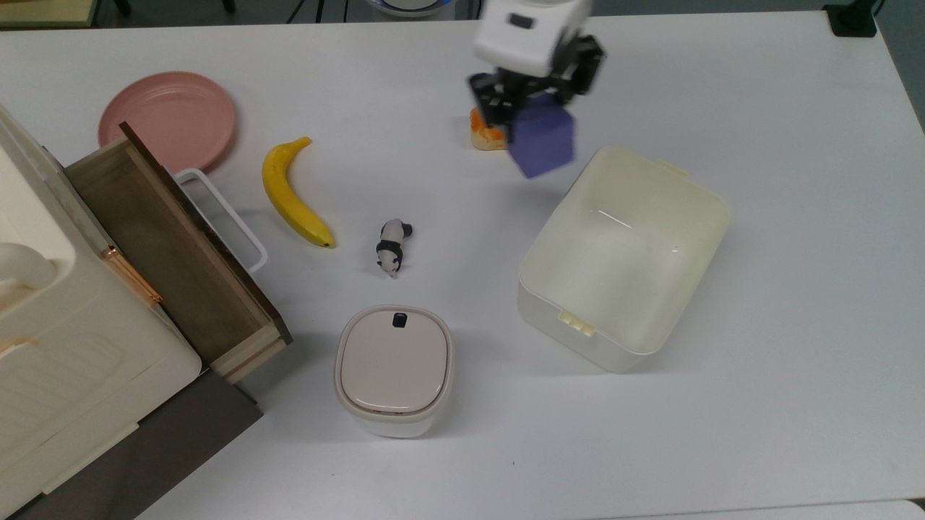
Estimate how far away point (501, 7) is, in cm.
51.6
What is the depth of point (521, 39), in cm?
50.8
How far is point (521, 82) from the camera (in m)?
0.632
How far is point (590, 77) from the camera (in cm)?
66.5
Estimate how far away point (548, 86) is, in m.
0.653
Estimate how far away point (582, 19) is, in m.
0.544
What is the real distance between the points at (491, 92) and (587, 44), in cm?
10.8
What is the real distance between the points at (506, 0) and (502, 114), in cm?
16.6
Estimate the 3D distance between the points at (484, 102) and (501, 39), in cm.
12.8
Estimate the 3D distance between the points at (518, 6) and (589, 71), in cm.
16.6
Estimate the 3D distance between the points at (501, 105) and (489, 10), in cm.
16.5
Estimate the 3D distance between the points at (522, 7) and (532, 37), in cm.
3.5
